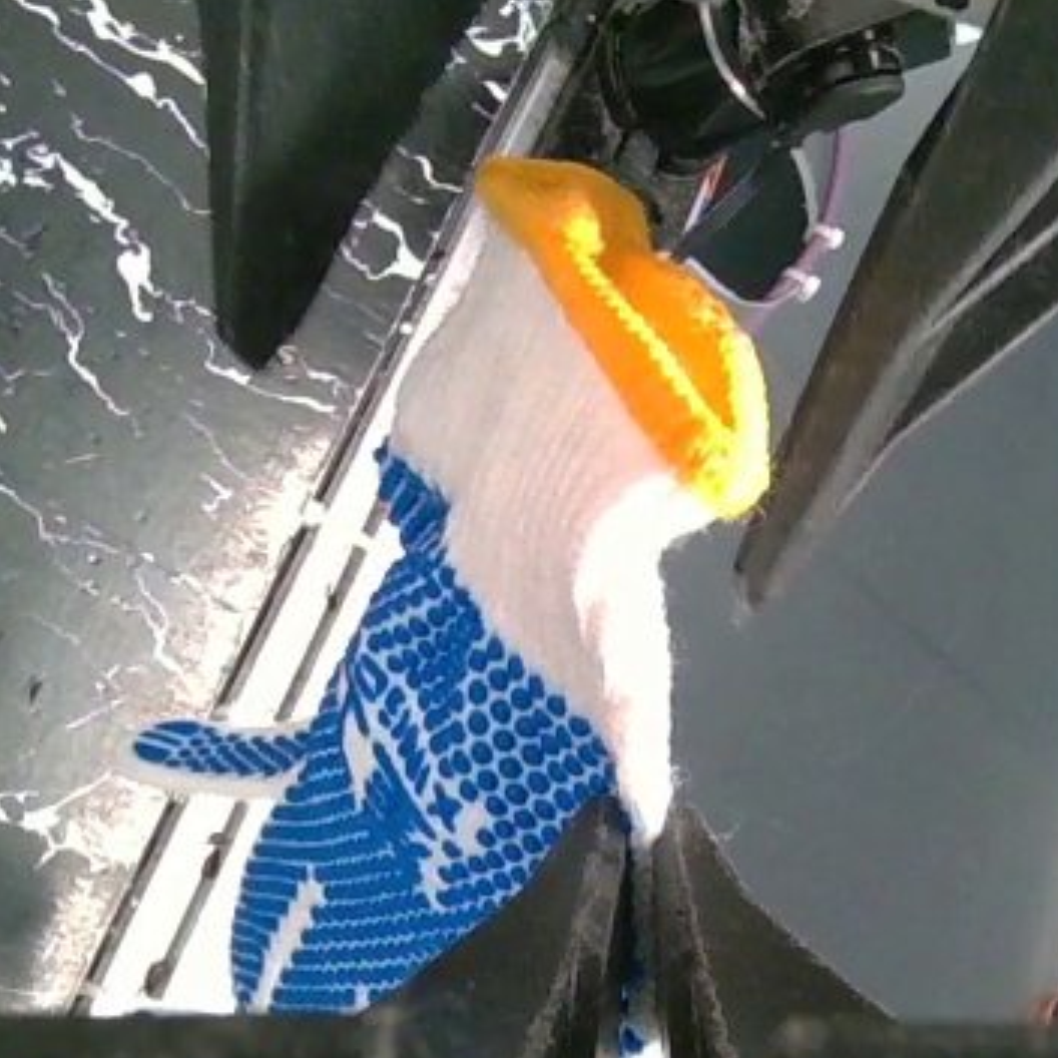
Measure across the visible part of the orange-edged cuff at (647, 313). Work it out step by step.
Real size ~ 1.2 cm
Edges: (594, 351), (695, 280)
Size in pixels = sqrt((695 - 594)**2 + (351 - 280)**2) = 123 px
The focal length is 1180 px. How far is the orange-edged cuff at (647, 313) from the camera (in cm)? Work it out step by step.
Distance = focal length * real size / size in pixels = 1180 * 1.2 / 123 = 11.5 cm
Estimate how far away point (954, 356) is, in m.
0.154
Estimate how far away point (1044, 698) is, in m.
0.674
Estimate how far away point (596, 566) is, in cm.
12.2
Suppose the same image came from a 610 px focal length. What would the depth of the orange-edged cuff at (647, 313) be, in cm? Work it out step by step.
Distance = focal length * real size / size in pixels = 610 * 1.2 / 123 = 6.0 cm
